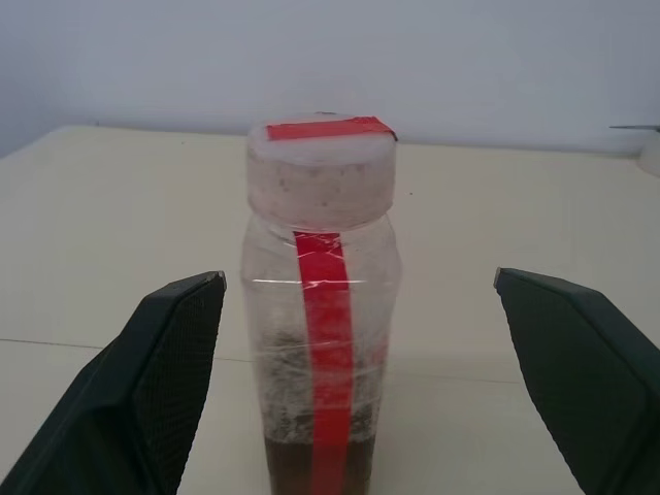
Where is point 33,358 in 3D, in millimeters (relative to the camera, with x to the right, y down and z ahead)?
(-183, 67, 251)

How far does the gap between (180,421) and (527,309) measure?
72mm

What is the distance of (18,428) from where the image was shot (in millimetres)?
211

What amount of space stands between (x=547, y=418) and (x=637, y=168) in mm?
636

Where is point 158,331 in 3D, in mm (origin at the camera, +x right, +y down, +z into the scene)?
(-28, 13, 67)

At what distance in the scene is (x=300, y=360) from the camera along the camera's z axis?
0.12 meters

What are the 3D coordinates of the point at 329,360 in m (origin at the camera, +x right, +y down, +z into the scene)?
(-0.001, 0.031, 0.116)

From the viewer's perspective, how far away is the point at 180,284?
3.39 inches

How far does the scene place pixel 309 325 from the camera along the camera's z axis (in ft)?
0.36

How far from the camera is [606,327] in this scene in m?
0.07

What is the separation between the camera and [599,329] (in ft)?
0.22

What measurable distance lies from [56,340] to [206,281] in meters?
0.23

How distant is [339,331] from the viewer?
0.367ft

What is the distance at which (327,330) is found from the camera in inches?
4.36

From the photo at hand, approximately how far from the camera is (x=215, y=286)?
0.09 metres

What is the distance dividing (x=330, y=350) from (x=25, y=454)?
0.235 feet
